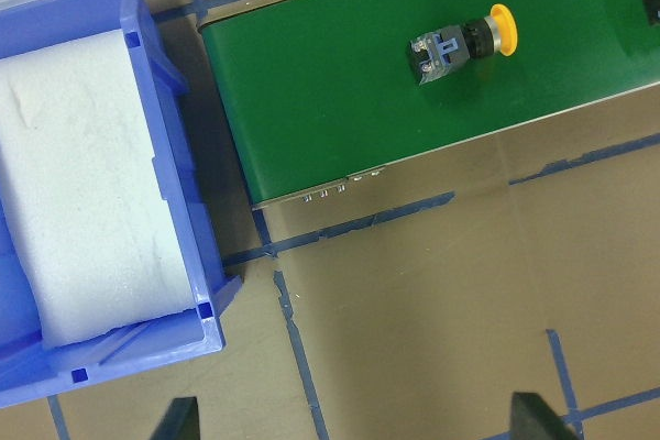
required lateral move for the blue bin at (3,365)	Left.
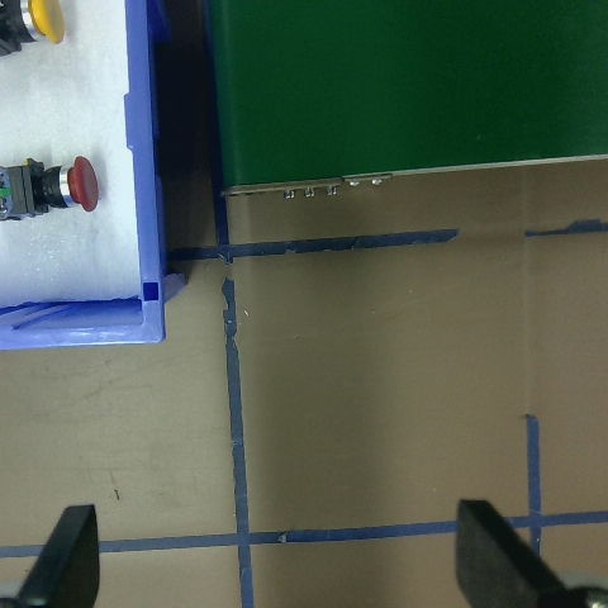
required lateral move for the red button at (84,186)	Left.
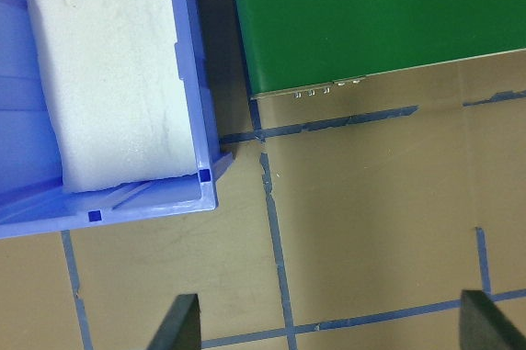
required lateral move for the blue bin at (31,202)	Left.
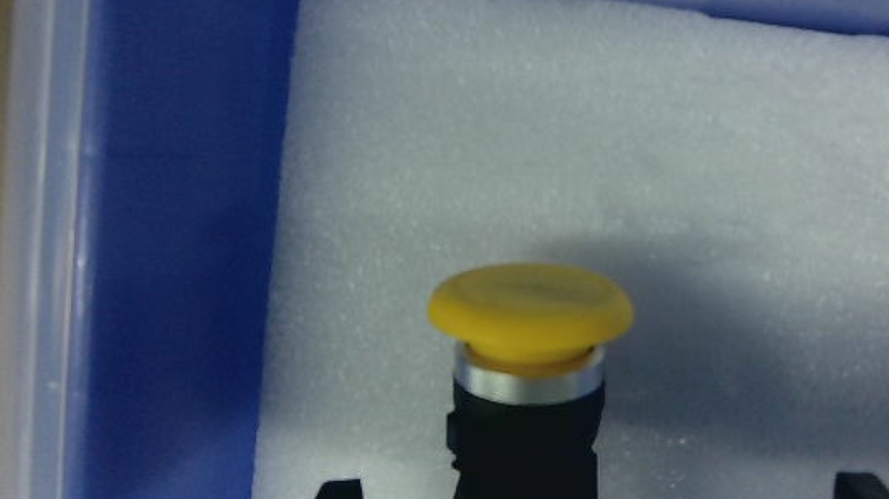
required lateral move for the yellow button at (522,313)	Left.
